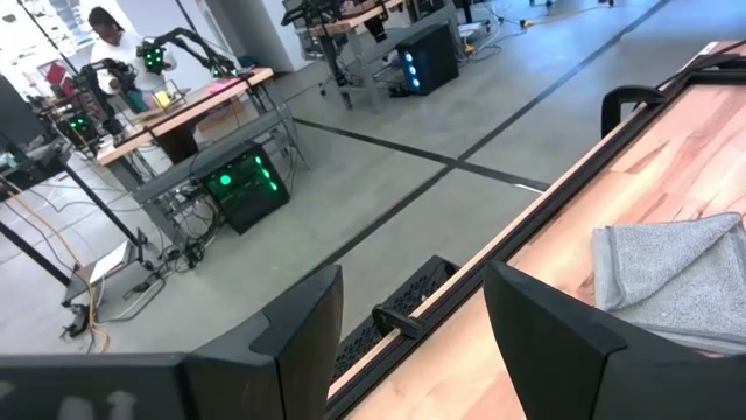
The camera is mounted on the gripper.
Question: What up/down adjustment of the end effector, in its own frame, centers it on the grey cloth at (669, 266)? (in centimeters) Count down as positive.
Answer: 13.9

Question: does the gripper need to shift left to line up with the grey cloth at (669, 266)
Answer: No

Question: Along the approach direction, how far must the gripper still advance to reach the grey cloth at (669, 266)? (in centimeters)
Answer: 27.0

